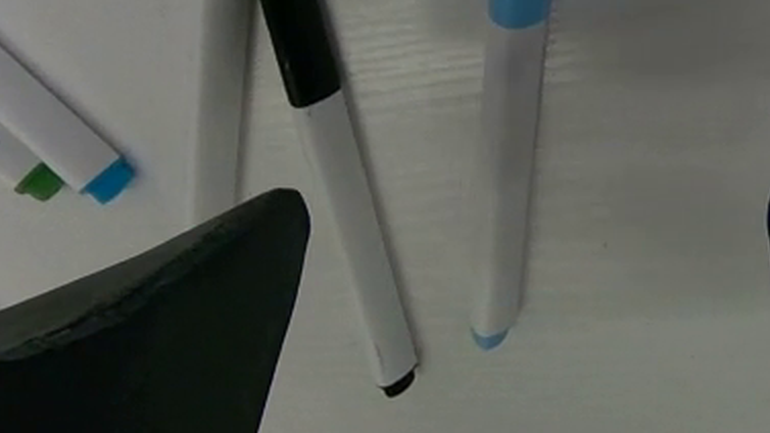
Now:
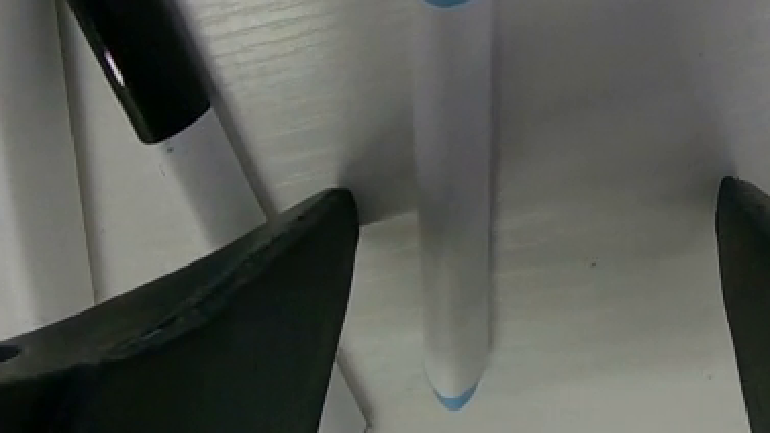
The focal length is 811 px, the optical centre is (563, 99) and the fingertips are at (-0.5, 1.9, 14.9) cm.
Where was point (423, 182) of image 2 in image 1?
[478, 160]
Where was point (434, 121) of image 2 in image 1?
[492, 112]
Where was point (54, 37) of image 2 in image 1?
[244, 26]
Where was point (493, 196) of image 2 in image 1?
[532, 178]
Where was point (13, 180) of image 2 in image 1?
[196, 127]
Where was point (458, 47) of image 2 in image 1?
[515, 59]
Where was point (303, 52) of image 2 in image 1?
[409, 55]
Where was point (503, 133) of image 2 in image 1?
[546, 129]
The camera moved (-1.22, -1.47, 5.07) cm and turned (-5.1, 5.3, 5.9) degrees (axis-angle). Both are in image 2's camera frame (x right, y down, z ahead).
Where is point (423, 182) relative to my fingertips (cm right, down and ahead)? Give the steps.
Match in image 1: (478, 160)
Lens distortion: small
Corrected for the turn = (478, 160) rotated by (5.1, -5.3, -5.9) degrees = (405, 101)
Shift in y = 101 - 182 = -81 px
Pixels from centre = 101 - 99 = 2 px
Depth = (focal length * move down - pixels from centre * move ahead) / shift = (811 * (-1.47) - 2 * 5.07) / (-81) = (-1192.17 - 10.14) / (-81) = -1202.31 / (-81) = 14.8 cm
Right of the camera = (x - centre x) * depth / focal length = (423 - 563) * 14.8 / 811 = -2.6 cm
Down from the camera = (y - centre y) * depth / focal length = (182 - 99) * 14.8 / 811 = 1.5 cm
From the fingertips = (right, down, depth) - fingertips = (-2.6, 1.5, 14.8) - (-0.5, 1.9, 14.9) = (-2.1, -0.4, -0.1) cm
Between the fingers? maybe
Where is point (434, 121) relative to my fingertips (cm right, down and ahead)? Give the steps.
Match in image 1: (492, 112)
Lens distortion: small
Corrected for the turn = (492, 112) rotated by (5.1, -5.3, -5.9) degrees = (413, 51)
Shift in y = 51 - 121 = -70 px
Pixels from centre = 51 - 99 = -48 px
Depth = (focal length * move down - pixels from centre * move ahead) / shift = (811 * (-1.47) - (-48) * 5.07) / (-70) = (-1192.17 - (-243.36)) / (-70) = -948.81 / (-70) = 13.6 cm
Right of the camera = (x - centre x) * depth / focal length = (434 - 563) * 13.6 / 811 = -2.2 cm
Down from the camera = (y - centre y) * depth / focal length = (121 - 99) * 13.6 / 811 = 0.4 cm
From the fingertips = (right, down, depth) - fingertips = (-2.2, 0.4, 13.6) - (-0.5, 1.9, 14.9) = (-1.7, -1.5, -1.3) cm
Between the fingers? no
